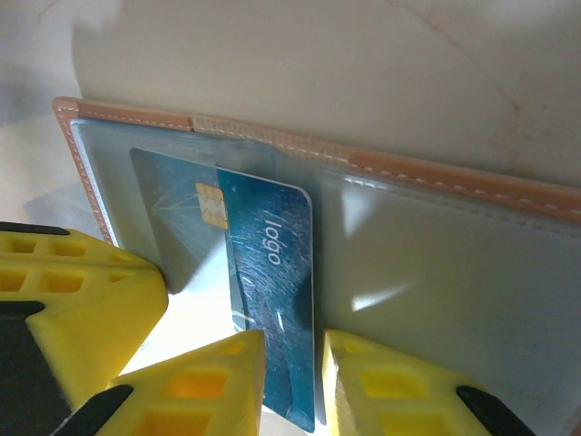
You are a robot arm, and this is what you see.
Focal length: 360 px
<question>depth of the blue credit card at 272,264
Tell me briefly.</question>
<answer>Somewhere near 3.3 inches.</answer>
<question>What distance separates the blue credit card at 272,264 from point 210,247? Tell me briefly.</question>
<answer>About 0.7 inches apart.</answer>
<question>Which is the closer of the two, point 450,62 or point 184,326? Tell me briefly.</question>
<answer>Point 450,62 is nearer the lens.</answer>
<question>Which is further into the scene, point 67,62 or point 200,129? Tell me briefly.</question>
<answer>Point 67,62 is further away.</answer>
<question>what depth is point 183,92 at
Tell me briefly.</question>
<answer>Depth: 3.4 inches.</answer>
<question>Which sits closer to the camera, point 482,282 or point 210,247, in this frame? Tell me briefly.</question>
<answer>Point 482,282 is nearer.</answer>
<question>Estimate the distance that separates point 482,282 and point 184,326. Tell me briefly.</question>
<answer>Close to 3.9 inches.</answer>
